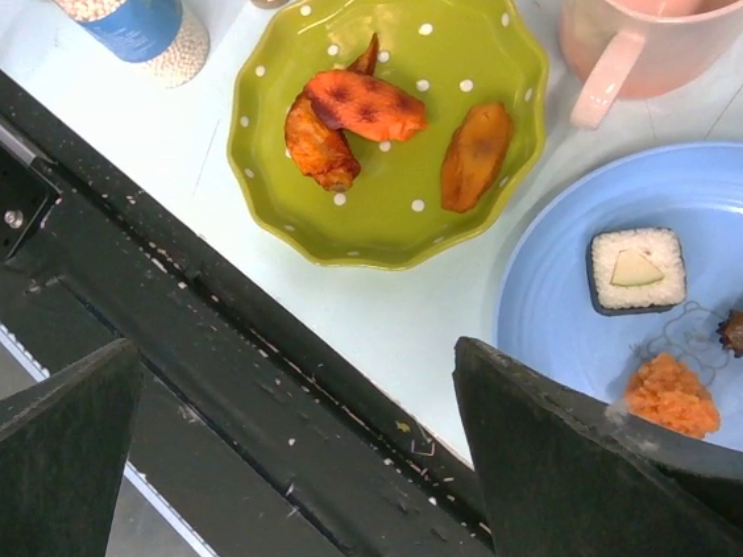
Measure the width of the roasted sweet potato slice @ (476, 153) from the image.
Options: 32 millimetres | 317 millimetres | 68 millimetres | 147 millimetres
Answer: 32 millimetres
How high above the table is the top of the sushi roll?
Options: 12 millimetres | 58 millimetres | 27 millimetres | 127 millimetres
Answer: 27 millimetres
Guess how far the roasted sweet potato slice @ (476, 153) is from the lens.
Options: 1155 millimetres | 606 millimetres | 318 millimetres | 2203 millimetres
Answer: 318 millimetres
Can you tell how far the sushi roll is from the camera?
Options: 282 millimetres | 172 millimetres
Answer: 282 millimetres
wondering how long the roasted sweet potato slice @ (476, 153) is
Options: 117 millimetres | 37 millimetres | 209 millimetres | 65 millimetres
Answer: 65 millimetres
